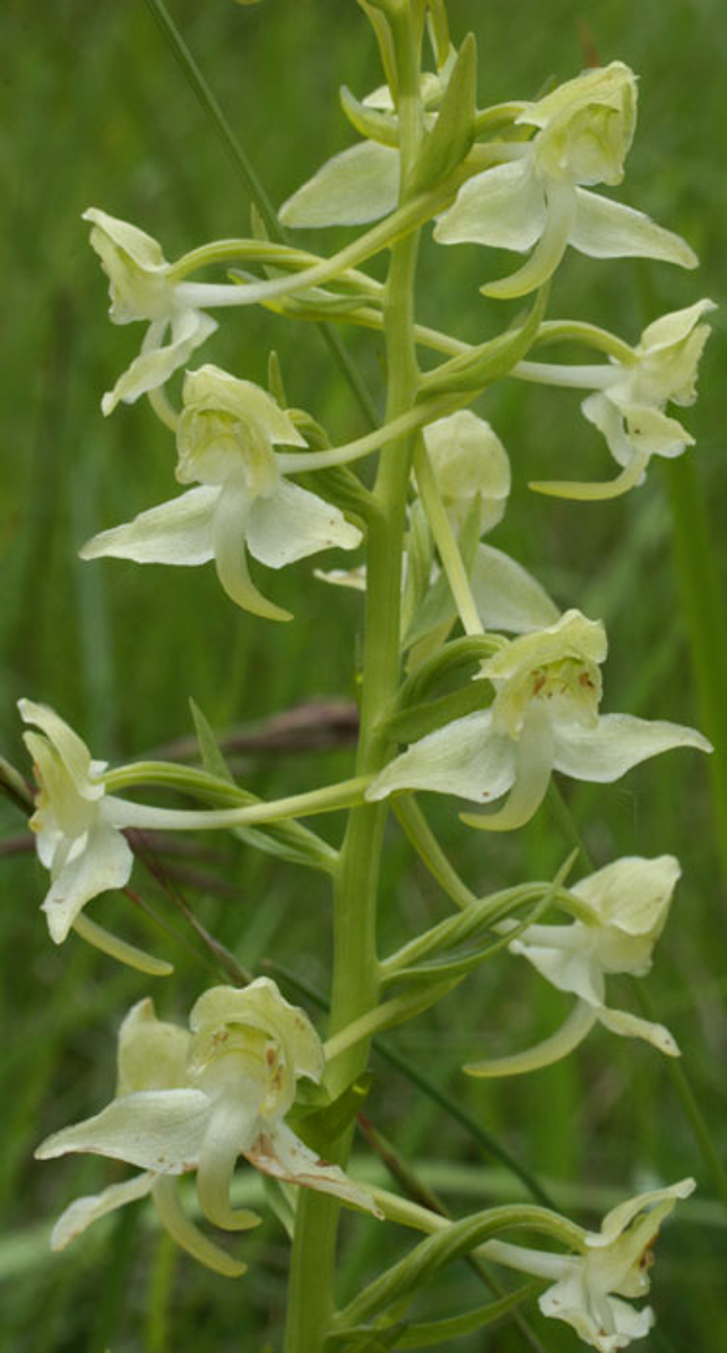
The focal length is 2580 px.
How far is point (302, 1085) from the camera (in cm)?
16.6
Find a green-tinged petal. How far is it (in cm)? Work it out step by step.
Location: (140, 1131)
Edges: (37, 1149), (207, 1120)
Span in pixels = sqrt((207 - 37)**2 + (1149 - 1120)**2) = 172 px
Physical span ~ 1.1 cm
Distance from the camera = focal length * physical span / span in pixels = 2580 * 1.1 / 172 = 16.5 cm
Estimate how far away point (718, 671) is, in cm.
18.4
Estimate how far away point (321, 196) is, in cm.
18.6
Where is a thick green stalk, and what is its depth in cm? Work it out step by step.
Location: (372, 754)
Edges: (314, 1344), (410, 39)
Span in pixels = sqrt((410 - 314)**2 + (1344 - 39)**2) = 1309 px
Physical span ~ 8.7 cm
Distance from the camera = focal length * physical span / span in pixels = 2580 * 8.7 / 1309 = 17.1 cm
